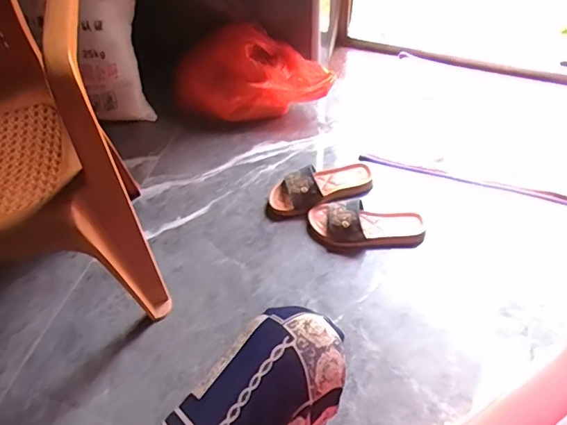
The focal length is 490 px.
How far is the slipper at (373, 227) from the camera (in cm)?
94.5
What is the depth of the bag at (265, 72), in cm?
114.5
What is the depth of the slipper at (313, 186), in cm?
101.1
